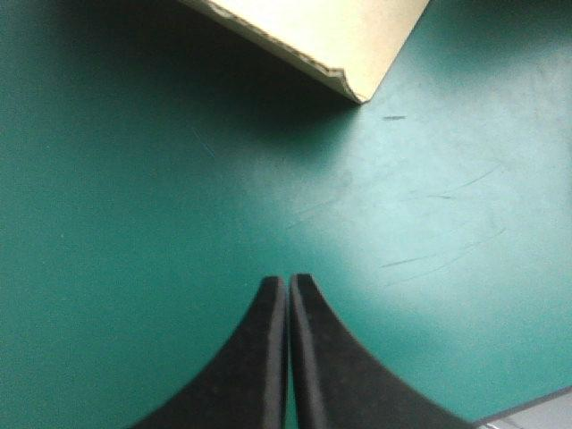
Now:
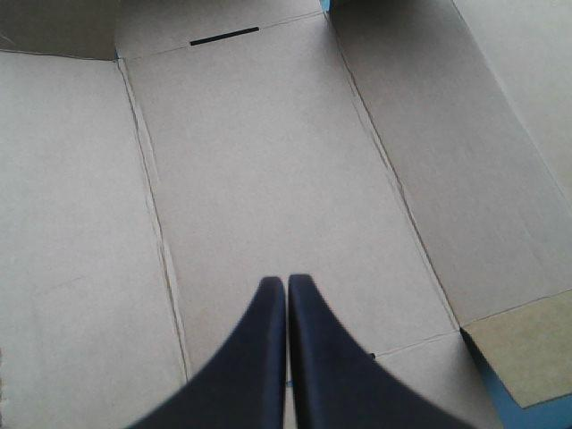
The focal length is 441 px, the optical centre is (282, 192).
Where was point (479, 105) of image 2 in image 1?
out of view
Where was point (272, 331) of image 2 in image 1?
on the gripper
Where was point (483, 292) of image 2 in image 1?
out of view
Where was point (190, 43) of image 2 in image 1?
out of view
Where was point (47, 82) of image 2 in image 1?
out of view
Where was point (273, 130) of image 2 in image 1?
out of view
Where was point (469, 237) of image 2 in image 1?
out of view
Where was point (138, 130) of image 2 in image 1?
out of view
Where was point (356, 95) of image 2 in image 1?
out of view
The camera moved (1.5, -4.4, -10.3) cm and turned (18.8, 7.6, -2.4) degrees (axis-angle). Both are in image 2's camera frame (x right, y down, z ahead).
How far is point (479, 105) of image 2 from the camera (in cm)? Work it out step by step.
Match in image 1: out of view, so can't triangulate
Depth by eye ≈ 36.7 cm
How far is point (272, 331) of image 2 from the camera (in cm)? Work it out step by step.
Match in image 1: it moves with the camera, so can't triangulate
Depth by eye ≈ 8.7 cm
